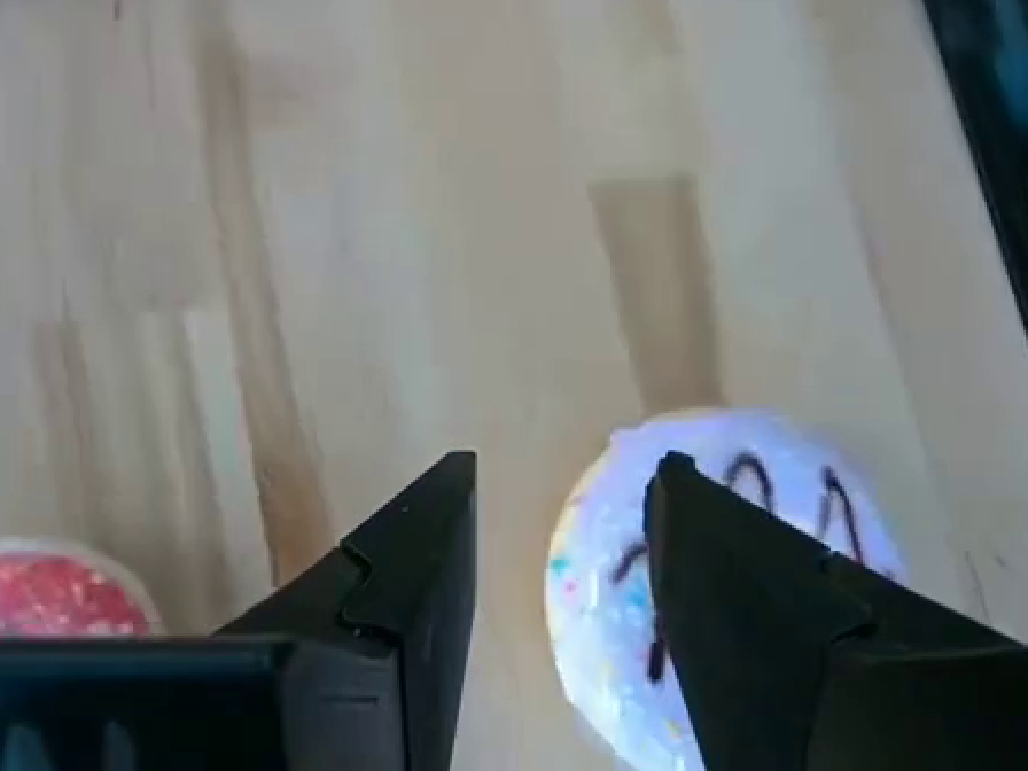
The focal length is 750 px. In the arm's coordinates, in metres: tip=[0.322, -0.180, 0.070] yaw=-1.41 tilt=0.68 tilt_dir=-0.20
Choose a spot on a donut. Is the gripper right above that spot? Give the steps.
Donut: pixel (28, 586)
Going straight down, the gripper lands at: (470, 525)
Gap right in the image ≈ -0.086 m
Gap up in the image ≈ -0.013 m
Image right, in the arm's axes = (cos(yaw), sin(yaw)) = (cos(-1.41), sin(-1.41)) = (0.160, -0.987)
Image up, in the arm's axes = (-sin(yaw), cos(yaw)) = (0.987, 0.160)
Move = gap right × image right + gap up × image up = -0.086 × (0.160, -0.987) + (-0.013) × (0.987, 0.160) = (-0.027, 0.083) m
Goal = tip + move = (0.322, -0.180) + (-0.027, 0.083) = (0.295, -0.097) m
Distance to move = √((-0.027)² + 0.083²) = 0.087 m
Lined up (within 0.02 m)? 0.087 ≥ 0.02, so no
